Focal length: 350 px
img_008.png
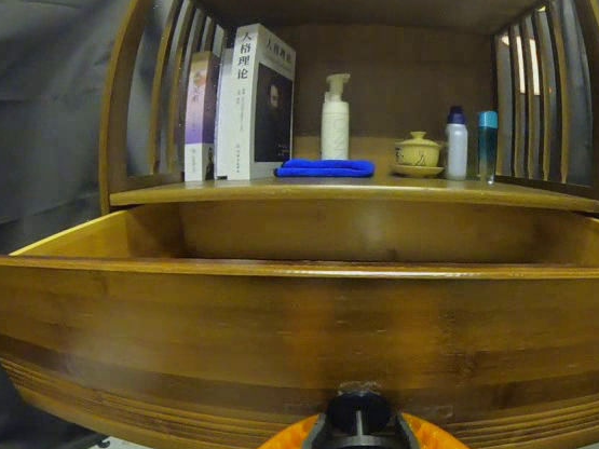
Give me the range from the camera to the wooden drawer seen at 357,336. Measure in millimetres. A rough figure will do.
134 millimeters
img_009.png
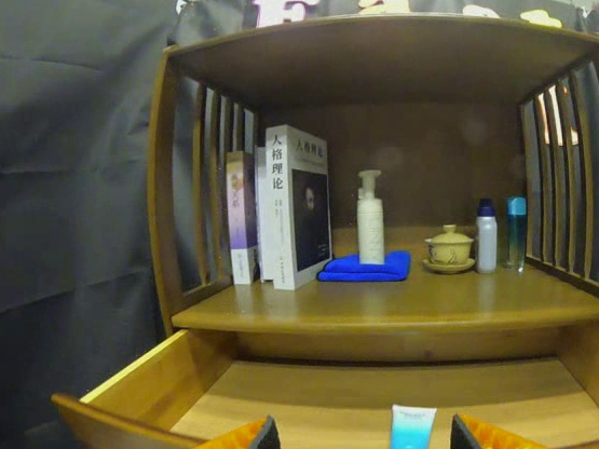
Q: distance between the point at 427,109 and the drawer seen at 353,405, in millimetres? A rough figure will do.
601 millimeters
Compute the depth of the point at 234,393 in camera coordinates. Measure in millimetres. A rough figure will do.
389 millimeters
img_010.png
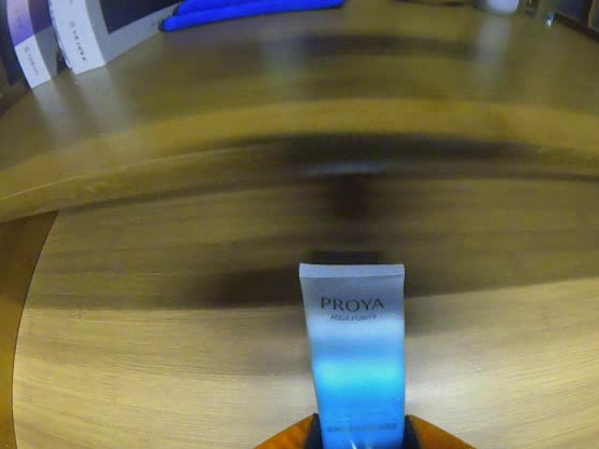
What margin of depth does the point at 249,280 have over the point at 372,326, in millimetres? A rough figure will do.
93 millimeters
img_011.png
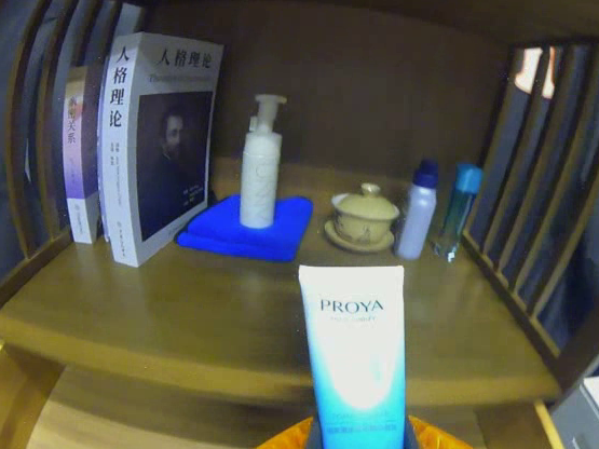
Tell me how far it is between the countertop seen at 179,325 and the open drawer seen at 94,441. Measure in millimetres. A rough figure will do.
180 millimeters
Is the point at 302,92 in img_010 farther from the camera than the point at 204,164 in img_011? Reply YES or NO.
NO
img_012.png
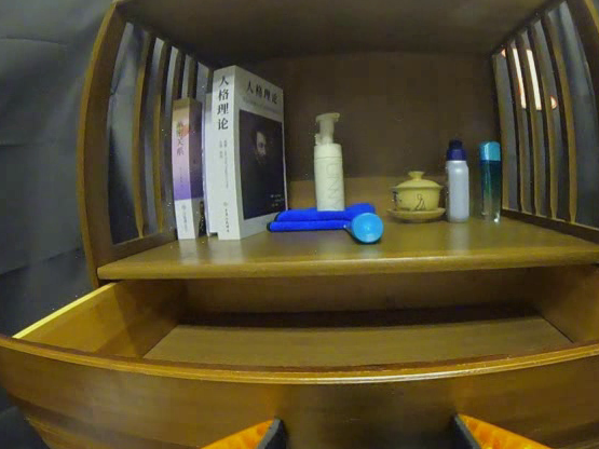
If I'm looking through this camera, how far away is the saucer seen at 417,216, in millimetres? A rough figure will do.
481 millimeters
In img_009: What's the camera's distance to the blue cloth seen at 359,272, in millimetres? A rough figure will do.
531 millimeters
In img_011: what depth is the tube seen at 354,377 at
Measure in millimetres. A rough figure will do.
114 millimeters
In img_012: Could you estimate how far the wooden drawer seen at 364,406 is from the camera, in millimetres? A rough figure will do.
120 millimeters
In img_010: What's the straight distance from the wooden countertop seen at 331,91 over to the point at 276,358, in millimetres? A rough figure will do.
143 millimeters
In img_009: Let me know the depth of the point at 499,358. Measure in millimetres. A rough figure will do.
388 millimeters
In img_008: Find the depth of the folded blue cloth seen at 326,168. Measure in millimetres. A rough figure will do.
502 millimeters
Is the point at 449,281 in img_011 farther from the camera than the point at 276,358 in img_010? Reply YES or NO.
YES
